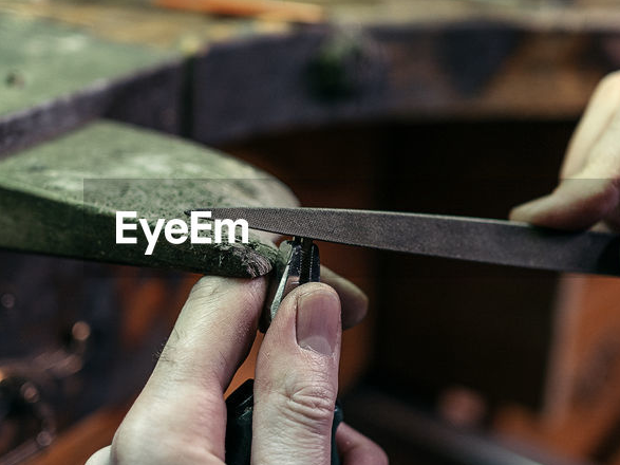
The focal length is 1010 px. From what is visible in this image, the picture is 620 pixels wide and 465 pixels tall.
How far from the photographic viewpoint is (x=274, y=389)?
0.47 metres

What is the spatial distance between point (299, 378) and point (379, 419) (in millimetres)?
1107

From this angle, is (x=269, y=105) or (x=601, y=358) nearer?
(x=269, y=105)

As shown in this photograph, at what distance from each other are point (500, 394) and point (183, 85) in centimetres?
87

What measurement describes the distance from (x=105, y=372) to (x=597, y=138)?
41 cm

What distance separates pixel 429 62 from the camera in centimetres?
99

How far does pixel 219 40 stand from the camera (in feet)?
2.67

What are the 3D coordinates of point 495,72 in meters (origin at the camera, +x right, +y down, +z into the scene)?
(0.19, -0.16, 1.02)

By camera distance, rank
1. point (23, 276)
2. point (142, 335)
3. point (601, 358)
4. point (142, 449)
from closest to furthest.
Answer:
point (142, 449)
point (23, 276)
point (142, 335)
point (601, 358)

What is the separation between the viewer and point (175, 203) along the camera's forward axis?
532mm

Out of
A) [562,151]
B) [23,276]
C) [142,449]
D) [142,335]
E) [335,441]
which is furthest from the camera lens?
[562,151]

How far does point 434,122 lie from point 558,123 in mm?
242

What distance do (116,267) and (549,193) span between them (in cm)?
32

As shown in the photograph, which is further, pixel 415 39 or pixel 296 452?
pixel 415 39

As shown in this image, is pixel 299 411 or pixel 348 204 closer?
pixel 299 411

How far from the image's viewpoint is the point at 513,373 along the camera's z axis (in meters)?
1.45

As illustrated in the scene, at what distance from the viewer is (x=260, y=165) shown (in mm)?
1143

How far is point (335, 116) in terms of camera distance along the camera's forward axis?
3.06ft

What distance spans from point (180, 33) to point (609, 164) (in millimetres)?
373

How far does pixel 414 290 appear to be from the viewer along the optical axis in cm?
156

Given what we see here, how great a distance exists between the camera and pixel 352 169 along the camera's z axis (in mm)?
1394

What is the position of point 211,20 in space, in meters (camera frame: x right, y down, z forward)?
(-0.09, -0.19, 0.89)

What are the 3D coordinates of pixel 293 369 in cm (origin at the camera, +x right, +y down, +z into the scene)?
(-1, 6, 47)
